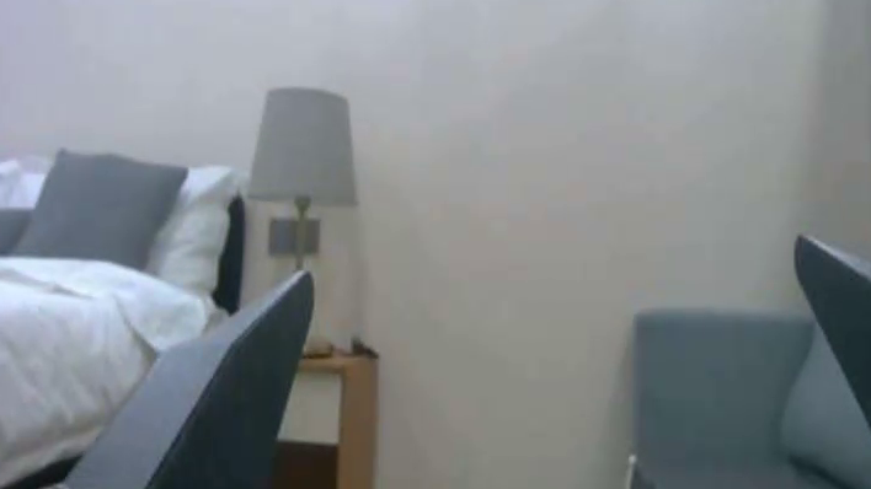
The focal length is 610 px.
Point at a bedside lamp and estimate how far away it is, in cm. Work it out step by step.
Location: (303, 151)
Opposite edges: (250, 178), (353, 178)
Span in pixels = 353 - 250 = 103 px
Actual span ~ 29.2 cm
Depth = focal length * actual span / span in pixels = 610 * 29.2 / 103 = 172.9 cm
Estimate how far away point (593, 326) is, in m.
1.965
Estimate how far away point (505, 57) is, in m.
2.040
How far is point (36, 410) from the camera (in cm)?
113.4
